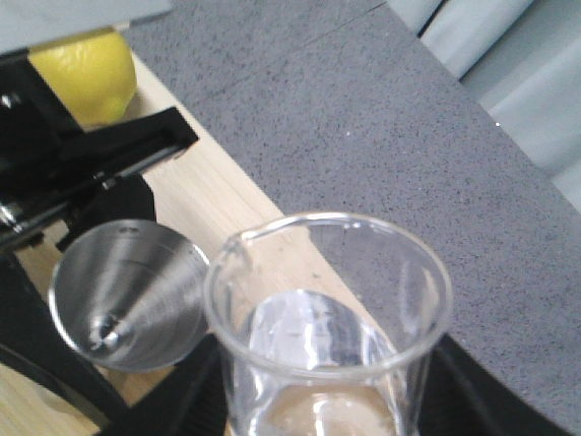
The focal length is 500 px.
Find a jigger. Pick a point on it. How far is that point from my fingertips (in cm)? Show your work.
Where the fingertips would meet: at (331, 368), depth ≈ 11.7 cm
Jigger: at (127, 282), depth ≈ 15.9 cm
Forward = object depth - fingertip depth = 15.9 - 11.7 = 4.2 cm
Right of the fingertips ≈ -6.5 cm
Down from the fingertips ≈ -1.6 cm
Straight-line distance = sqrt(forward^2 + right^2 + down^2) = sqrt(4.2^2 + (-6.5)^2 + (-1.6)^2) = 7.9 cm
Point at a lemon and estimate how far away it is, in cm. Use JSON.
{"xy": [86, 68], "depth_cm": 26.4}
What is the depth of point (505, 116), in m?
0.549
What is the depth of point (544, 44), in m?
0.498
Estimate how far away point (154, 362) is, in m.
0.140
